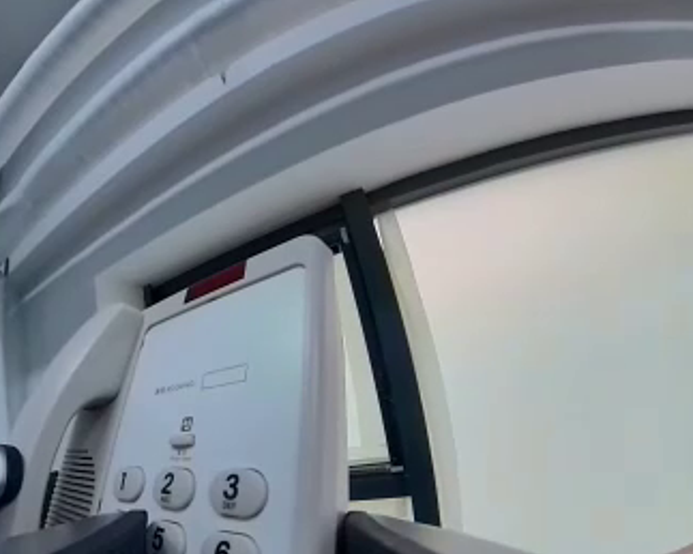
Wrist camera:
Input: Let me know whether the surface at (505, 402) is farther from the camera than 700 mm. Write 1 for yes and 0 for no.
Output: 1
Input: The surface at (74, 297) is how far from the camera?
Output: roughly 1011 mm
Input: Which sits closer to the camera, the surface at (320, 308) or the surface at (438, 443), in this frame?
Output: the surface at (320, 308)
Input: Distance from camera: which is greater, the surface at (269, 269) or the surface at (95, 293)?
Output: the surface at (95, 293)
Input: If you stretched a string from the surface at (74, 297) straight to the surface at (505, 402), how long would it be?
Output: roughly 1594 mm
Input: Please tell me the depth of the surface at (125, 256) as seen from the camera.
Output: roughly 970 mm
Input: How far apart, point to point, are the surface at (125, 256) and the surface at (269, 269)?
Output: roughly 1127 mm
